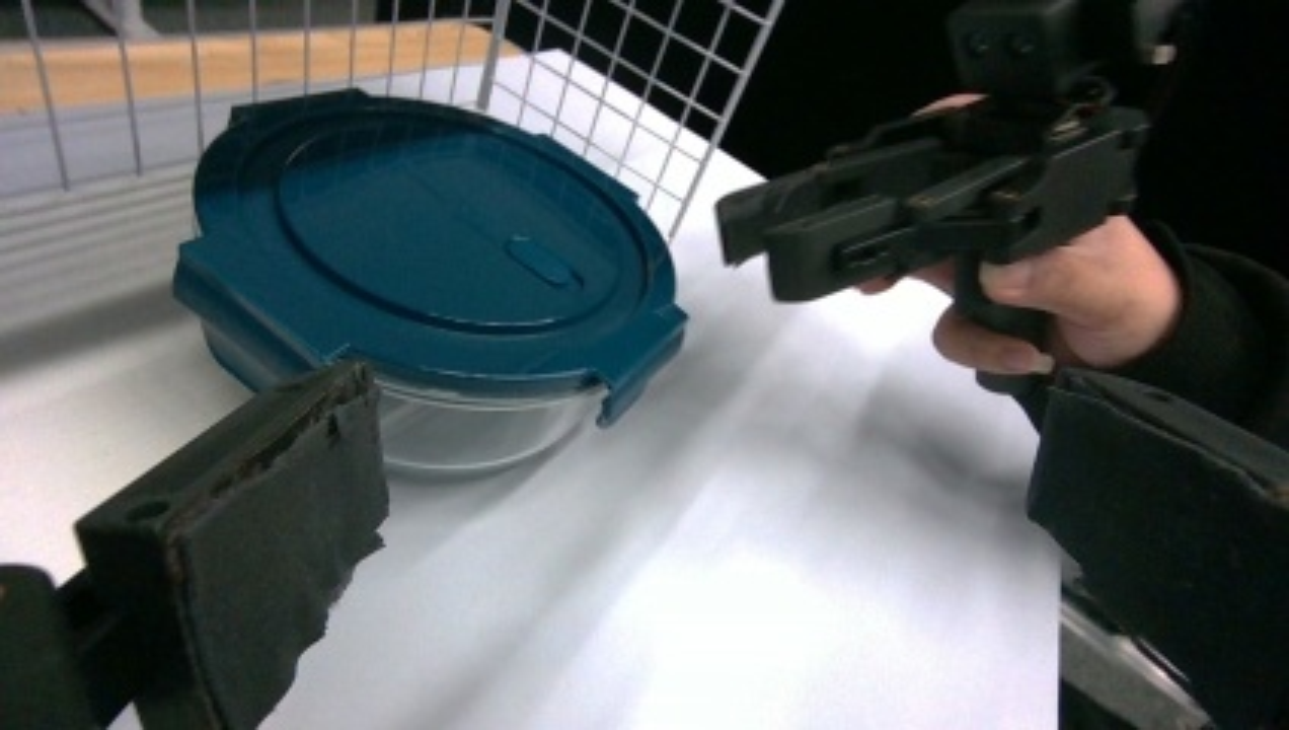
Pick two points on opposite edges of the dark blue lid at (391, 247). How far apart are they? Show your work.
Physical span ≈ 14.0 cm
Opposite edges: (201, 229), (673, 275)
Apparent span = √((673 - 201)² + (275 - 229)²) = 474 px
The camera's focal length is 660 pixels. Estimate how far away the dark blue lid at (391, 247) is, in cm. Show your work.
Depth = focal length × physical span / apparent span = 660 × 14.0 / 474 = 19.5 cm
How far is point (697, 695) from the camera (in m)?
0.22
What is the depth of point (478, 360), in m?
0.17
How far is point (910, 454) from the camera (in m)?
0.36
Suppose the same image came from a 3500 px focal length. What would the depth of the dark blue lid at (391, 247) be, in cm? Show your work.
Depth = focal length × physical span / apparent span = 3500 × 14.0 / 474 = 103.4 cm
